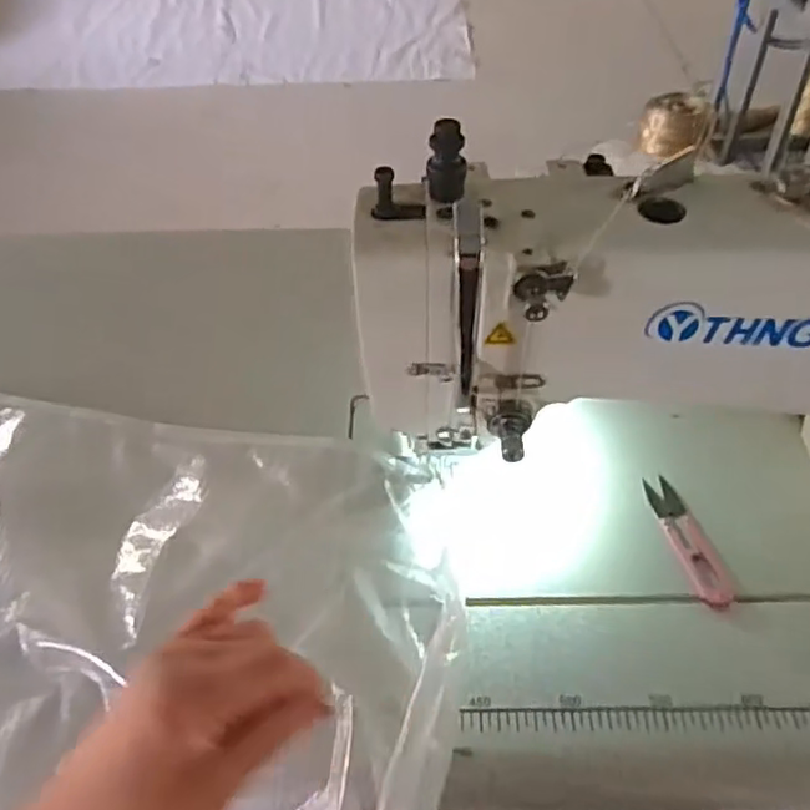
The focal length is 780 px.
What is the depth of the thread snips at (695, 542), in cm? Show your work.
Edges: (658, 476), (729, 606)
Actual size ~ 9.7 cm
Size in pixels = sqrt((729 - 658)**2 + (606 - 476)**2) = 148 px
Distance = focal length * actual size / size in pixels = 780 * 9.7 / 148 = 51.1 cm
